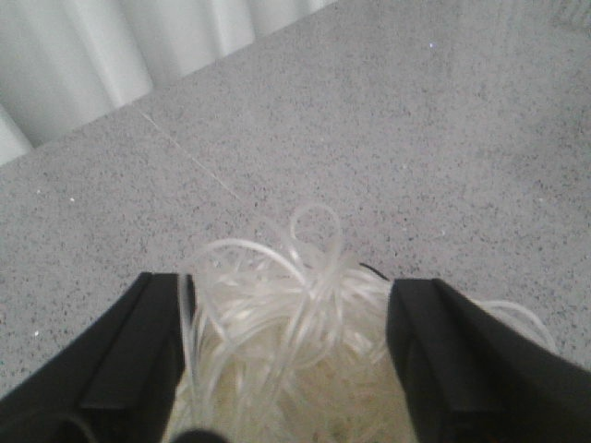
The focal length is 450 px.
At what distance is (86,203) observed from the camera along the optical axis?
0.362 m

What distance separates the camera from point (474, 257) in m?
0.283

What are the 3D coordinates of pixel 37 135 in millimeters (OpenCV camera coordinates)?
(-246, -63, 434)

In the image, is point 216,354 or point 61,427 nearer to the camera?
point 61,427

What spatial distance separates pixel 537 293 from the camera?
0.855 ft

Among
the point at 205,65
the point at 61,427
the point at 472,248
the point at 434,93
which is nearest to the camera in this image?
the point at 61,427

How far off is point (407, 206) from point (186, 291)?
9.33 inches

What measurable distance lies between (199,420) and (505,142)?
0.976 feet

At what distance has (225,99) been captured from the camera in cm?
44.8

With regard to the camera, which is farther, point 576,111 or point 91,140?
point 91,140

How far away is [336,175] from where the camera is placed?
0.350 meters

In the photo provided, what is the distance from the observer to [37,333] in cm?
28.2

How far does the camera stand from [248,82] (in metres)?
0.465

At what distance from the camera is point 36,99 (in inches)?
16.72

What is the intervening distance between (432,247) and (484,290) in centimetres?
4.0

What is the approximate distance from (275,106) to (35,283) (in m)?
0.244

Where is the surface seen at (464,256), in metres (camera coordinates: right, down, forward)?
(0.105, 0.034, 0.284)

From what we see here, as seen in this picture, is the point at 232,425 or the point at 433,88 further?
the point at 433,88

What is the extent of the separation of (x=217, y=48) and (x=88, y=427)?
487mm

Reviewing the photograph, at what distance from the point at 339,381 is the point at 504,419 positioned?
0.392 ft

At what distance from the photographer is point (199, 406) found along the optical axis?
17.6 centimetres

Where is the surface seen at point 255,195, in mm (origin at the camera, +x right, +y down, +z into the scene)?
(-31, -5, 345)

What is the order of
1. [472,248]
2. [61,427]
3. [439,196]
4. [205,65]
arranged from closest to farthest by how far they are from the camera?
1. [61,427]
2. [472,248]
3. [439,196]
4. [205,65]
